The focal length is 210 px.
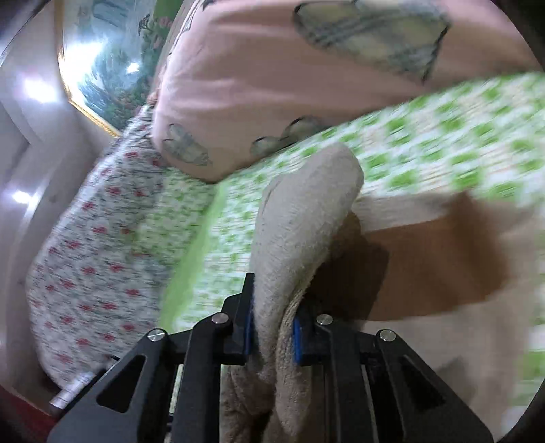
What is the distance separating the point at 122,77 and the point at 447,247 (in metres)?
1.278

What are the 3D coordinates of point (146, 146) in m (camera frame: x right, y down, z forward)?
(-0.493, -0.319, 0.693)

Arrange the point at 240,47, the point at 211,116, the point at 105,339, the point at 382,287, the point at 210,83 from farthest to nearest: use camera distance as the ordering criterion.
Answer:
1. the point at 105,339
2. the point at 211,116
3. the point at 210,83
4. the point at 240,47
5. the point at 382,287

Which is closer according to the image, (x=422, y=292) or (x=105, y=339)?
(x=422, y=292)

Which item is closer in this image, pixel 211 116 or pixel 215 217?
pixel 211 116

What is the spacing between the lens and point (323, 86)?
0.272m

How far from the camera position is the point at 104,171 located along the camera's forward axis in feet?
1.970

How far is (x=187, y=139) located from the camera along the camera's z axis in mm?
545

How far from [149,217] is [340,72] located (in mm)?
762

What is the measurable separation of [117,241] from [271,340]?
30.62 inches

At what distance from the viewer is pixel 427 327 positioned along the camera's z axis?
0.123 meters

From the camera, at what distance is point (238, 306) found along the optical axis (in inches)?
3.45

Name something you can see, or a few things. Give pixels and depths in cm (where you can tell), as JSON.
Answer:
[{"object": "floral sheet", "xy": [95, 245], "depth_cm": 55.7}, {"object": "bed cover", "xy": [443, 136]}]

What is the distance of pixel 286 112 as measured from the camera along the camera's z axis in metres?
0.347

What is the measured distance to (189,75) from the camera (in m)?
0.330

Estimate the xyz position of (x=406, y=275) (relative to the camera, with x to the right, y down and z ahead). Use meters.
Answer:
(0.124, 0.044, 0.160)

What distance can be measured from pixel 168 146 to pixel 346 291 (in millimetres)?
700

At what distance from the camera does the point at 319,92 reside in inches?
11.22
